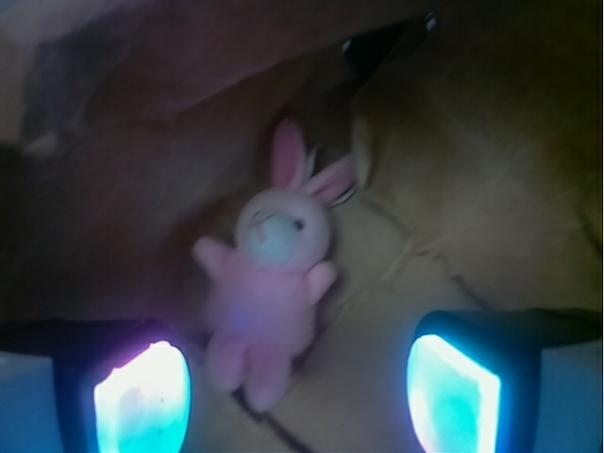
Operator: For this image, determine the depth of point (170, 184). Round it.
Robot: 12 cm, roughly.
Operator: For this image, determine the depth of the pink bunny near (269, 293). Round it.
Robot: 12 cm, roughly.
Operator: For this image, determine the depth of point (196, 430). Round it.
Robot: 14 cm, roughly.
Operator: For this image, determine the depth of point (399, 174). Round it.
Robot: 14 cm, roughly.
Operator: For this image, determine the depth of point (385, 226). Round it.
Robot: 14 cm, roughly.
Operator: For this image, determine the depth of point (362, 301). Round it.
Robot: 14 cm, roughly.
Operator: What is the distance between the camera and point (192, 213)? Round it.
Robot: 13 cm from the camera.
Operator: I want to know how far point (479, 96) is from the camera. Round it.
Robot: Estimated at 13 cm.
